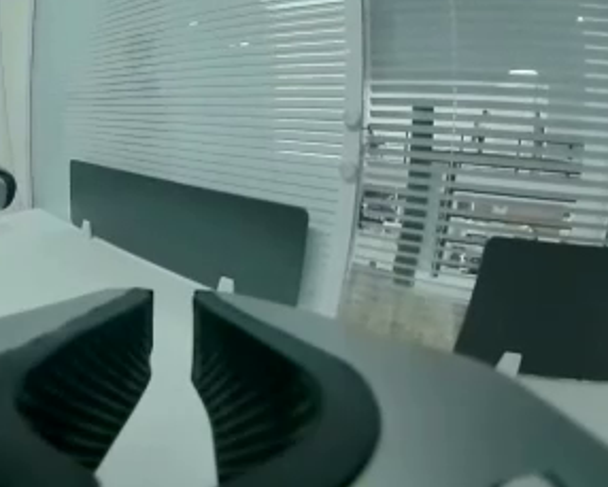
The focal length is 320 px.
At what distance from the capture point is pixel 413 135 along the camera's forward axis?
572 mm

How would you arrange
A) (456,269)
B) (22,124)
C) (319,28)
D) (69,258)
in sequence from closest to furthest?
(319,28), (456,269), (69,258), (22,124)

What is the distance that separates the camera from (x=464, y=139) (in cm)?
55.1

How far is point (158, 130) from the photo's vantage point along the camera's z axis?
2.349ft

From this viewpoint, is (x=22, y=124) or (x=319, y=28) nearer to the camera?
(x=319, y=28)

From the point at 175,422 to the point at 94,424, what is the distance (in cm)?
45.7

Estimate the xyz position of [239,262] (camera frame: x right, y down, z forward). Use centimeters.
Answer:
(-13.6, 4.4, 71.7)

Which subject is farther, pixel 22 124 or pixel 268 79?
pixel 22 124

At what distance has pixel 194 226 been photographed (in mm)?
729

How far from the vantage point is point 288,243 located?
66.5 centimetres

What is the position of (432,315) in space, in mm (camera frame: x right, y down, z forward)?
(236, 136, 648)

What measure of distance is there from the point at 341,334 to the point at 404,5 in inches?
23.94

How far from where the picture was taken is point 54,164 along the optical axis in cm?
91.1

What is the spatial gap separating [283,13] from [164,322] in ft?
2.25

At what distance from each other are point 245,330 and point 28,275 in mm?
866

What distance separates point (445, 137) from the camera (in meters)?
0.56

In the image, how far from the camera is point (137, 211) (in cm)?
78.2

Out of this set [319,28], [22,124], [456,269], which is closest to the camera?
[319,28]

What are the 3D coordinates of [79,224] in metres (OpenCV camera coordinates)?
(-0.712, -0.021, 0.894)

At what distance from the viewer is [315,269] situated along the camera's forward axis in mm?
692

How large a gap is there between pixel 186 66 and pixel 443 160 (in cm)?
57.3

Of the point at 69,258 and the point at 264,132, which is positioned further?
the point at 69,258

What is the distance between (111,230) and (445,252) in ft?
2.71
